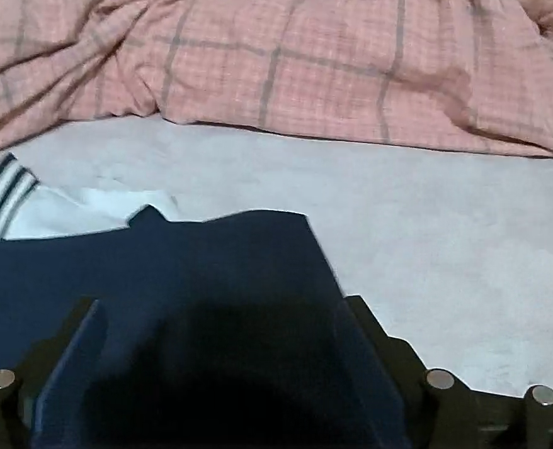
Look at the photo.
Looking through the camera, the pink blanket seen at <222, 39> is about 34.2 centimetres away.
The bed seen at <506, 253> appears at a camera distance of 26.3 centimetres.
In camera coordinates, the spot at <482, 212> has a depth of 29.5 centimetres.
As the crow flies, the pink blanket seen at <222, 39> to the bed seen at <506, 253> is 31.6 centimetres.
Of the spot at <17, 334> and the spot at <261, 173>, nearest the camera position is the spot at <17, 334>.
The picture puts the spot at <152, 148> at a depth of 33.3 centimetres.
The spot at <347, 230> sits 27.1 centimetres from the camera.
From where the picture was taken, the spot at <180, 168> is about 31.1 centimetres away.
